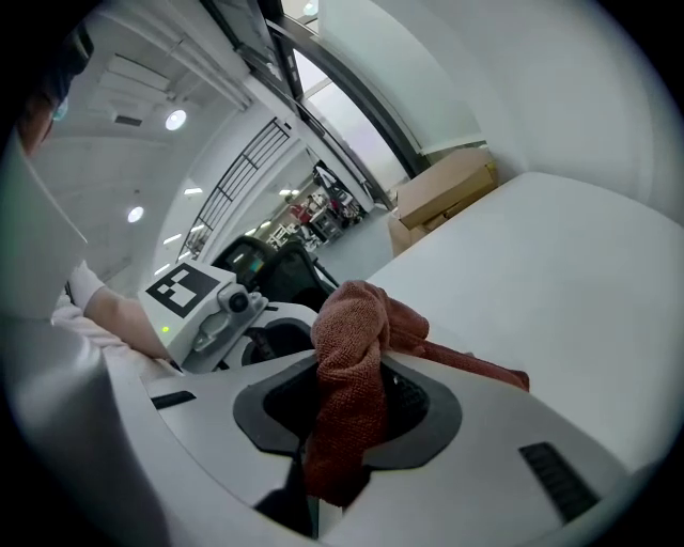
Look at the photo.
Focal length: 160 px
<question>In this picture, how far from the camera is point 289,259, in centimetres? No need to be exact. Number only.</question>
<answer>61</answer>
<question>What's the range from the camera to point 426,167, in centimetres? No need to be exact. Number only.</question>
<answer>103</answer>
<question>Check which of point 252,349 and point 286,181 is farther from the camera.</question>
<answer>point 286,181</answer>
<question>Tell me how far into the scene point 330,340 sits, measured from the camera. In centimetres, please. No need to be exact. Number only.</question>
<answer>9</answer>
